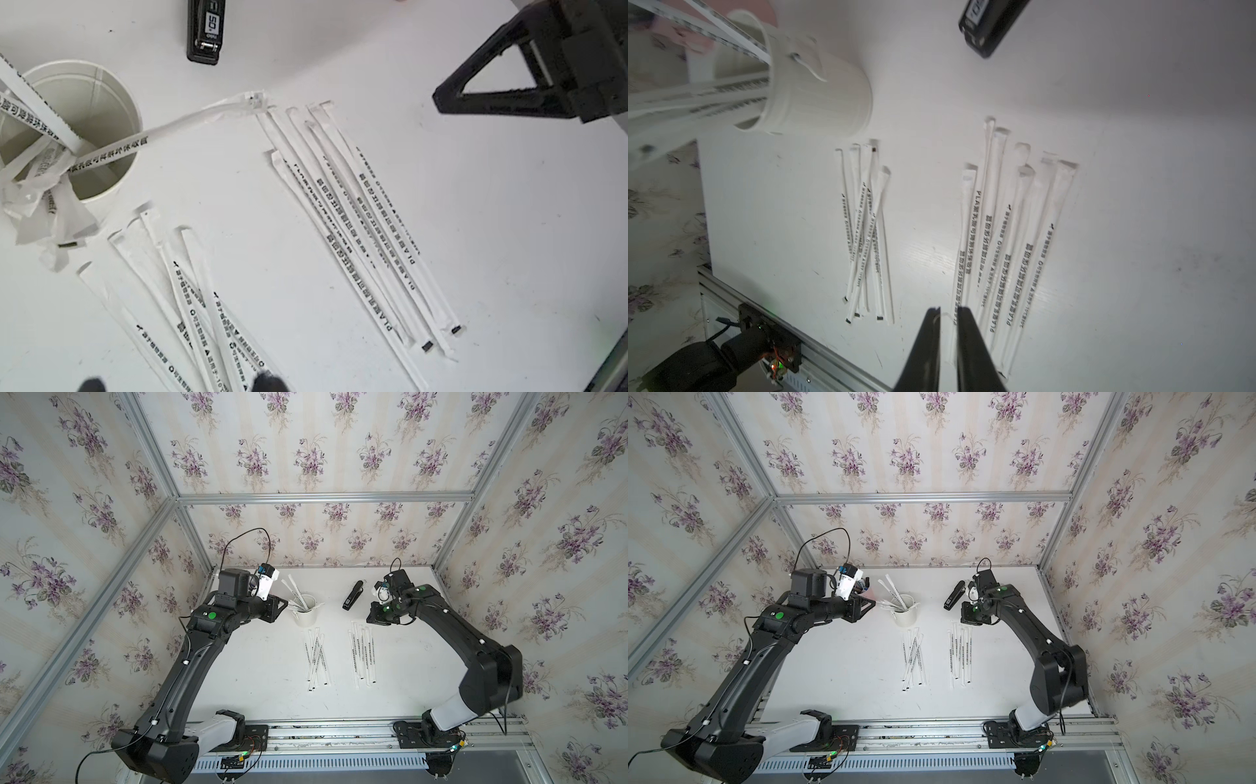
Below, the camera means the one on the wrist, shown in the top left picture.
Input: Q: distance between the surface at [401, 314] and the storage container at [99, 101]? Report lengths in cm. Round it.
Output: Looks like 32 cm.
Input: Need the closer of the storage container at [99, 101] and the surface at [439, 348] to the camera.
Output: The storage container at [99, 101] is closest.
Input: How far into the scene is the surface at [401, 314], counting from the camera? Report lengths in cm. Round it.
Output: 49 cm or so.
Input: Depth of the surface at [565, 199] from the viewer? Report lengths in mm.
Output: 650 mm.
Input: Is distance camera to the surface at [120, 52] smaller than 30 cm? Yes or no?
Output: no
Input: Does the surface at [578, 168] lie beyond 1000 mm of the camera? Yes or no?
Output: no
